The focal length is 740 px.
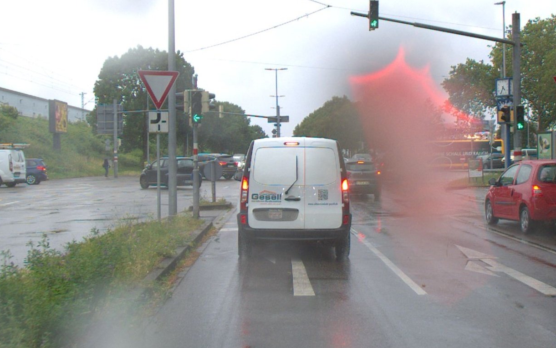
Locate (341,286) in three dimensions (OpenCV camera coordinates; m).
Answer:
(0.91, 1.54, 10.60)

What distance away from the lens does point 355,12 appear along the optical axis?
22331 millimetres

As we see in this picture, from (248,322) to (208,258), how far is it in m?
1.04

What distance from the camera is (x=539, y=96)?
21869 millimetres

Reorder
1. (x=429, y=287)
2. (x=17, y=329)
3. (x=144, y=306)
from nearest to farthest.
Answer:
1. (x=17, y=329)
2. (x=144, y=306)
3. (x=429, y=287)

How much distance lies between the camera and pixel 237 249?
10.6m

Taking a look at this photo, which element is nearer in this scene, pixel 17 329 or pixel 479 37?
pixel 17 329

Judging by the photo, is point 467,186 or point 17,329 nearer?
point 17,329

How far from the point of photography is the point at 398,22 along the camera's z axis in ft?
75.6

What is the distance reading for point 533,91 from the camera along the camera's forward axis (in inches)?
862

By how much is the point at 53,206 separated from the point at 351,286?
1669 centimetres

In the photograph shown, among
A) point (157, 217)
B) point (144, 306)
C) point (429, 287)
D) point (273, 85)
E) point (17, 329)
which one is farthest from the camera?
point (157, 217)

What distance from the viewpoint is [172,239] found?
37.8ft

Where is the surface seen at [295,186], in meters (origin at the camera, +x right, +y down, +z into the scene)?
(0.25, 0.17, 10.58)

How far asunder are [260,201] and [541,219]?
655 centimetres

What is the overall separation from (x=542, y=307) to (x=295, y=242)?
12.8ft

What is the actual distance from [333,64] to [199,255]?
137 inches

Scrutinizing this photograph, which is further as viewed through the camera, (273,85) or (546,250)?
(546,250)

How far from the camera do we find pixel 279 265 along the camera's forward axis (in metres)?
10.5

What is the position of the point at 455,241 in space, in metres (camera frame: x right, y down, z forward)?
(3.23, 1.17, 13.35)

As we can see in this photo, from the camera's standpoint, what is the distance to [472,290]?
8.53 metres

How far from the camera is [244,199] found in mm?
10650

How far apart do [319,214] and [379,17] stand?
13.2 meters
